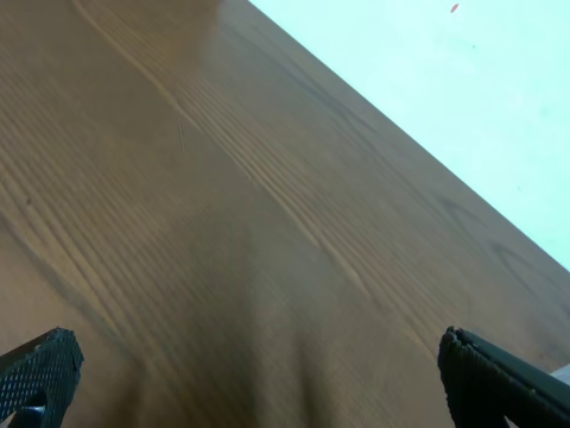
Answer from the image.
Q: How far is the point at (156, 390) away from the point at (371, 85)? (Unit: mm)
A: 558mm
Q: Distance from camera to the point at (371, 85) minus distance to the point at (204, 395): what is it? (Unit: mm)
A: 410mm
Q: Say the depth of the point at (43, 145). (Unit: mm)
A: 268mm
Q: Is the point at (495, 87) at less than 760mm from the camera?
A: Yes
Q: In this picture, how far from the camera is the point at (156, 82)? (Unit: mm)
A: 383mm
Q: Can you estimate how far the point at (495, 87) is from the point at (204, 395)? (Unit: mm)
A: 536mm
